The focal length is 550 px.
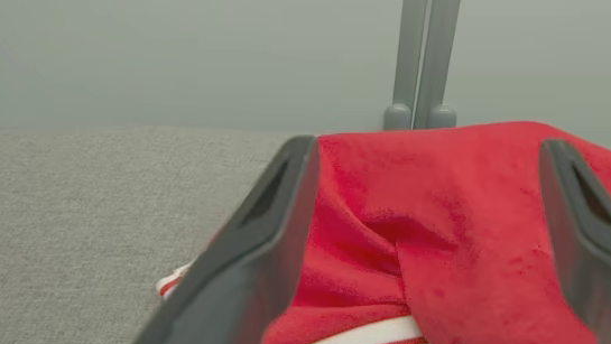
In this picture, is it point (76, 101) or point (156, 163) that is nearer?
point (156, 163)

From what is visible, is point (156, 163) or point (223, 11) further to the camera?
point (223, 11)

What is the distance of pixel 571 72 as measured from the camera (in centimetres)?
73.7

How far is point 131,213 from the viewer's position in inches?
14.26

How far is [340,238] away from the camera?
10.89 inches

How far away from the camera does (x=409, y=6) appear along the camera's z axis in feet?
2.288

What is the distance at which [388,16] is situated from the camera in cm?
70.5

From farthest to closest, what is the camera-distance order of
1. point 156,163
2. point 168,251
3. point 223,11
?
point 223,11
point 156,163
point 168,251

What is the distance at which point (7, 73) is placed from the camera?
76.3cm

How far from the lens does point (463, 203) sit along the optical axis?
0.794 feet

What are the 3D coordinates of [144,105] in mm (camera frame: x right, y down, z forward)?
(-214, -92, 787)

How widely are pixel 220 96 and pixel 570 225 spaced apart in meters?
0.722

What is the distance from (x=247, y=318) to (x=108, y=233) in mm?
290

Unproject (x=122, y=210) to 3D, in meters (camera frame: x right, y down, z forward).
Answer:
(-0.110, 0.022, 0.364)

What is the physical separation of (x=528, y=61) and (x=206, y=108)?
45.8cm

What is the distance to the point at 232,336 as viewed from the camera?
0.238 ft

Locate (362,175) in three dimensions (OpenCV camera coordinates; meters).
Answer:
(0.030, 0.002, 0.285)

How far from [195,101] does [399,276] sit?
1.883ft

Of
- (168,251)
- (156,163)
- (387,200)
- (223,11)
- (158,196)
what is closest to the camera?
(387,200)

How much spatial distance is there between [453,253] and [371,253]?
0.143 ft

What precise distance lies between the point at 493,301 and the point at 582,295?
0.148 meters

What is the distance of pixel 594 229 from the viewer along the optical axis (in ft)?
0.250
